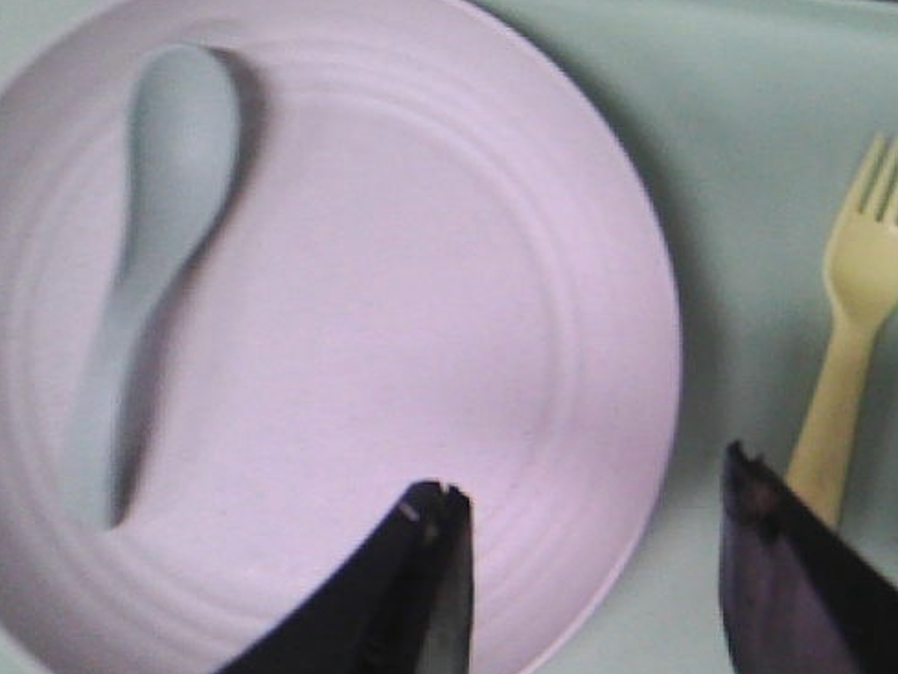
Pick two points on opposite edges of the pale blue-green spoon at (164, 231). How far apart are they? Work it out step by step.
True size ≈ 14.5 cm
Edge pixels: (106, 528), (201, 49)
Size in the image = √((201 - 106)² + (528 - 49)²) = 488 px
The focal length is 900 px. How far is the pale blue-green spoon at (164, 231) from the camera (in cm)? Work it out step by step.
Distance = focal length × true size / size in the image = 900 × 14.5 / 488 = 26.7 cm
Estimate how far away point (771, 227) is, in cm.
28.4
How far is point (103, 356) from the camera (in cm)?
27.4
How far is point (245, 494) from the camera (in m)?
0.278
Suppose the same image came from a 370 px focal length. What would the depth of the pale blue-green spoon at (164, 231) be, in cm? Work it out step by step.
Distance = focal length × true size / size in the image = 370 × 14.5 / 488 = 11.0 cm
